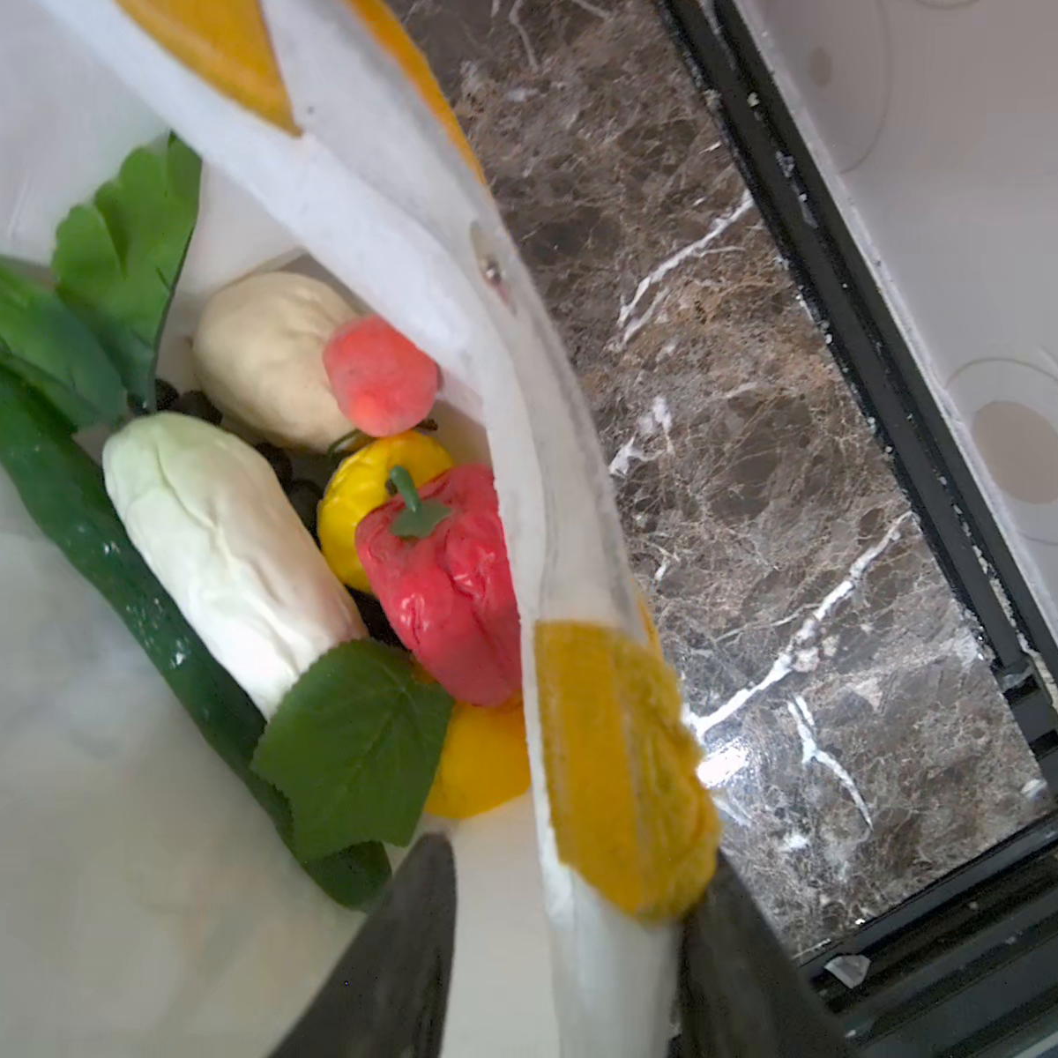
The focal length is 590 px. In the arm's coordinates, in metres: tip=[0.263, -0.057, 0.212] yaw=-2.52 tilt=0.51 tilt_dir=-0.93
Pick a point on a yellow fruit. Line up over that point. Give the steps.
Yellow fruit: at (478, 780)
Where the gripper would land: (561, 651)
Gap right in the image ≈ -0.032 m
Gap up in the image ≈ -0.034 m
Image right, in the arm's axes = (cos(yaw), sin(yaw)) = (cos(-2.52), sin(-2.52)) = (-0.813, -0.582)
Image up, in the arm's axes = (-sin(yaw), cos(yaw)) = (0.582, -0.813)
Move = gap right × image right + gap up × image up = -0.032 × (-0.813, -0.582) + (-0.034) × (0.582, -0.813) = (0.006, 0.046) m
Target = tip + move = (0.263, -0.057) + (0.006, 0.046) = (0.269, -0.011) m
Distance to move = √(0.006² + 0.046²) = 0.046 m
Lined up already (within 0.02 m)? 0.046 ≥ 0.02, so no
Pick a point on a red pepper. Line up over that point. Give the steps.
Red pepper: at (431, 541)
Where the gripper would land: (561, 651)
Gap right in the image ≈ -0.041 m
Gap up in the image ≈ 0.050 m
Image right, in the arm's axes = (cos(yaw), sin(yaw)) = (cos(-2.52), sin(-2.52)) = (-0.813, -0.582)
Image up, in the arm's axes = (-sin(yaw), cos(yaw)) = (0.582, -0.813)
Move = gap right × image right + gap up × image up = -0.041 × (-0.813, -0.582) + 0.050 × (0.582, -0.813) = (0.062, -0.017) m
Target = tip + move = (0.263, -0.057) + (0.062, -0.017) = (0.325, -0.074) m
Distance to move = √(0.062² + (-0.017)²) = 0.064 m
Lined up already (within 0.02 m)? 0.064 ≥ 0.02, so no
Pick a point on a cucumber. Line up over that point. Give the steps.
Cucumber: at (55, 475)
Where the gripper would land: (561, 651)
Gap right in the image ≈ -0.170 m
Gap up in the image ≈ 0.071 m
Image right, in the arm's axes = (cos(yaw), sin(yaw)) = (cos(-2.52), sin(-2.52)) = (-0.813, -0.582)
Image up, in the arm's axes = (-sin(yaw), cos(yaw)) = (0.582, -0.813)
Move = gap right × image right + gap up × image up = -0.170 × (-0.813, -0.582) + 0.071 × (0.582, -0.813) = (0.180, 0.041) m
Target = tip + move = (0.263, -0.057) + (0.180, 0.041) = (0.443, -0.016) m
Distance to move = √(0.180² + 0.041²) = 0.185 m
Lined up already (within 0.02 m)? 0.185 ≥ 0.02, so no
